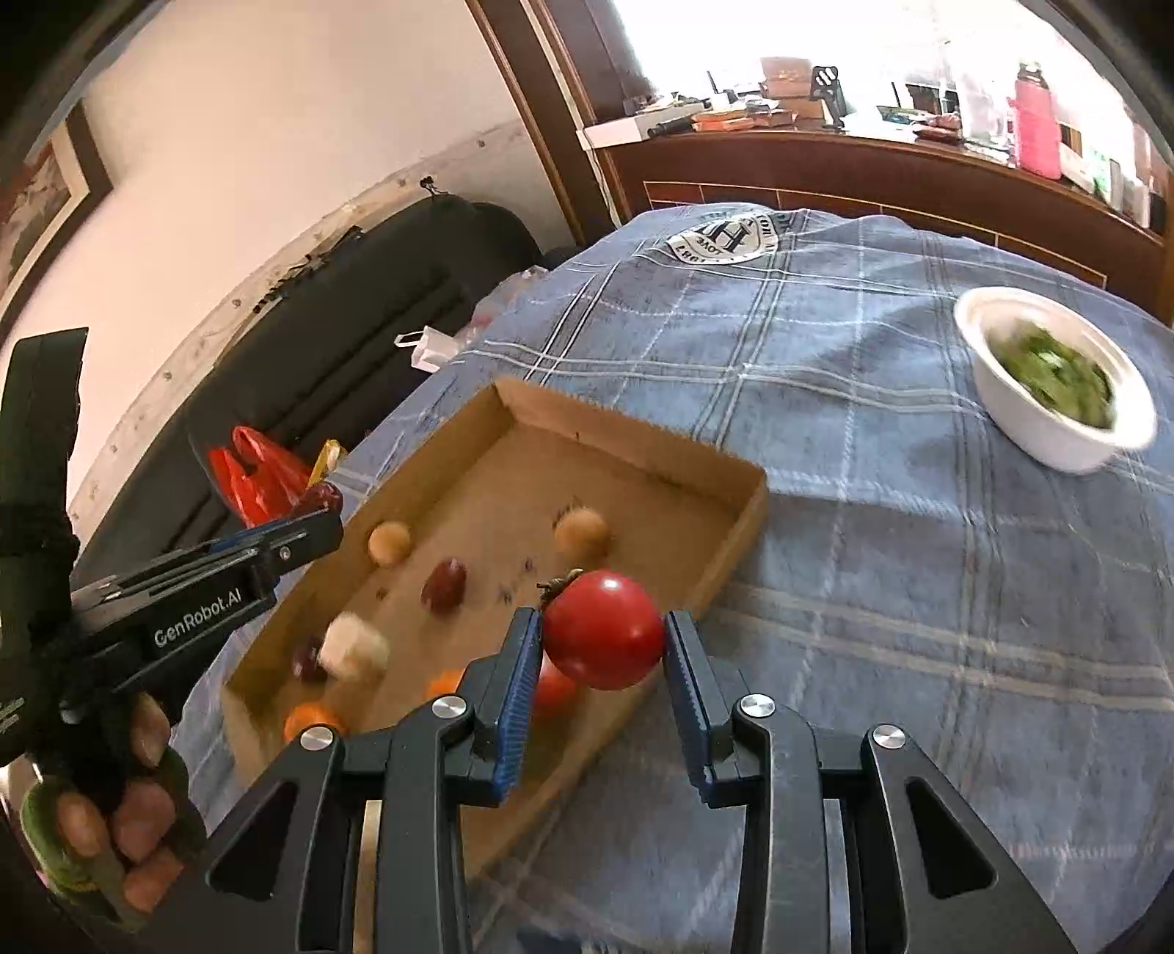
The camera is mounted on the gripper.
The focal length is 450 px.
Tell me which of the red tomato at (601, 627) and the tan round fruit at (389, 544) sits nearer to the lens.
=> The red tomato.
Before I do anything, I need to know how wide the red tomato at (601, 627) is.
=> 31mm.
ok so the cardboard tray and the cloth at (955, 591), which one is further away from the camera in this shot
=> The cardboard tray.
